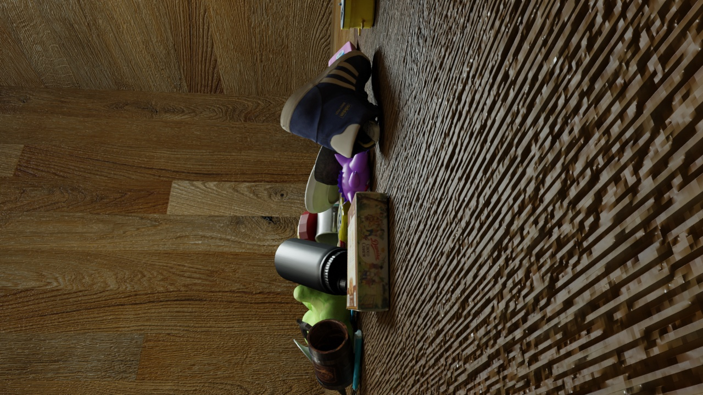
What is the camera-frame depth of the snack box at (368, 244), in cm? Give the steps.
Opposite edges: (368, 192), (368, 311)
Physical size parallel to the image plane ≈ 16.0 cm
Apparent size = 311 − 192 = 119 px
Focal length ≈ 500 px
Distance from the camera = focal length × physical size ÷ apparent size = 500 × 16.0 ÷ 119 = 67.2 cm
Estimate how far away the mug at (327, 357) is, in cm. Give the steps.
Opposite edges: (327, 319), (327, 389)
Physical size parallel to the image plane ≈ 12.8 cm
Apparent size = 389 − 319 = 70 px
Distance from the camera = focal length × physical size ÷ apparent size = 500 × 12.8 ÷ 70 = 91.4 cm
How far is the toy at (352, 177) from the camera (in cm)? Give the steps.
Opposite edges: (350, 158), (350, 202)
Physical size parallel to the image plane ≈ 7.2 cm
Apparent size = 202 − 158 = 44 px
Distance from the camera = focal length × physical size ÷ apparent size = 500 × 7.2 ÷ 44 = 81.8 cm
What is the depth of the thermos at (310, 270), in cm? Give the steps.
Opposite edges: (274, 257), (346, 273)
Physical size parallel to the image plane ≈ 13.7 cm
Apparent size = √((346 − 274)² + (273 − 257)²) = 74 px
Distance from the camera = focal length × physical size ÷ apparent size = 500 × 13.7 ÷ 74 = 92.6 cm
